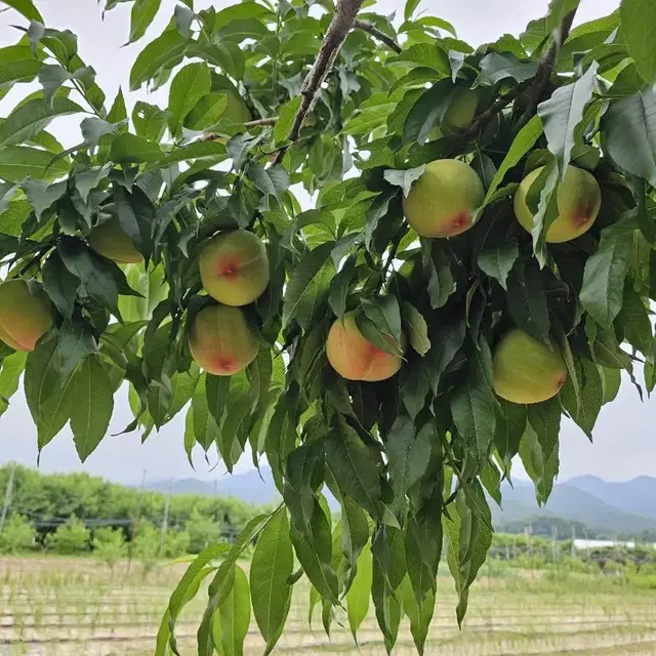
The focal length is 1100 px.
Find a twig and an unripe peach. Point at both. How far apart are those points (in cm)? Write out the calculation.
Twig: pixel (526, 84), depth ≈ 91.4 cm
Unripe peach: pixel (568, 204), depth ≈ 86.4 cm
Difference in the image plane ≈ 10.8 cm
Depth difference = 91.4 − 86.4 = 5.0 cm
Distance = √(difference in the image plane² + depth difference²) = √(10.8² + 5.0²) = 11.9 cm
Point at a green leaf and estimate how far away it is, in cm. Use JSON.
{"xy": [272, 578], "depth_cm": 104.2}
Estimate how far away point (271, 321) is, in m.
0.986
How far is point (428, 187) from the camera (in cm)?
89.5
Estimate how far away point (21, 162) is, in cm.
101.4
